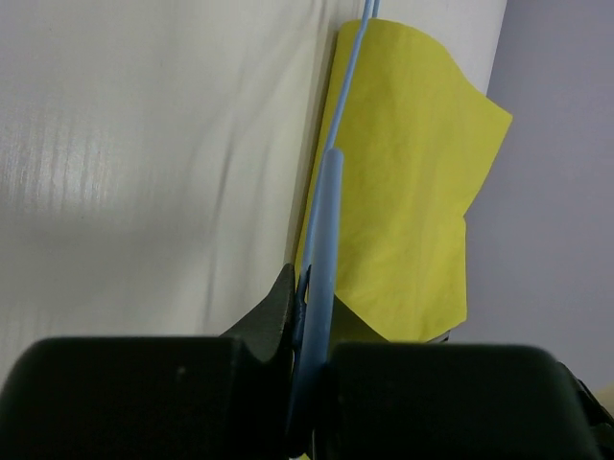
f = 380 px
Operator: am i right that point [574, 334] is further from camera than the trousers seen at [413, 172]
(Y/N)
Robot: Y.
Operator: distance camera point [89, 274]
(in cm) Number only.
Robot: 14.0
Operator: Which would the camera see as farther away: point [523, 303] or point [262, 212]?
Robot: point [523, 303]
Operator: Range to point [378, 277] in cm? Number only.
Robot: 26.0
